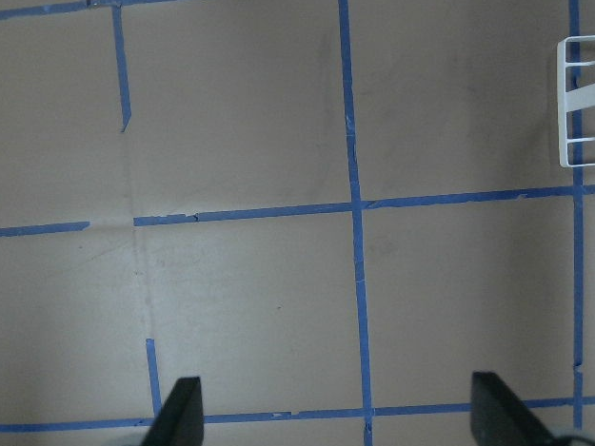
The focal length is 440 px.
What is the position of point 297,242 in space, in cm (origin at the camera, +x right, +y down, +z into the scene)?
(0.0, 2.2, 49.6)

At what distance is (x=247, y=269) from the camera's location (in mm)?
502

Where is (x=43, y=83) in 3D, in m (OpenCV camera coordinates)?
(-0.282, -0.155, 0.492)

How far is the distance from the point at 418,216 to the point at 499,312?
0.142 metres

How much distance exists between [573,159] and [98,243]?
0.532m

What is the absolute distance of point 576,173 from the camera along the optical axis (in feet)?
1.551

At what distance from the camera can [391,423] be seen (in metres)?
0.513

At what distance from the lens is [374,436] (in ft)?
1.690

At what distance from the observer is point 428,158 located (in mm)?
479

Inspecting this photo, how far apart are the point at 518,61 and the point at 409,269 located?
0.816 feet

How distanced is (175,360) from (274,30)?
0.388m

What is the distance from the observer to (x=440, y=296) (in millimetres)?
494

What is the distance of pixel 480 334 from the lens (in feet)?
1.629

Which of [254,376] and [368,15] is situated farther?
[254,376]

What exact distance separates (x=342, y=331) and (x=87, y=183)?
0.334 m

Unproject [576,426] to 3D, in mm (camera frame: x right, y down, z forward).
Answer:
(321, 235, 502)

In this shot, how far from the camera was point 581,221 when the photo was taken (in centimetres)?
47.8

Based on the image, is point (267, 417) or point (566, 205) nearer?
point (566, 205)

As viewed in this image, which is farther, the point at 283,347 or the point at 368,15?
the point at 283,347

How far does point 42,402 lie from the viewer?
53.3 cm

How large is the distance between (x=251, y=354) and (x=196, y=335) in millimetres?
68
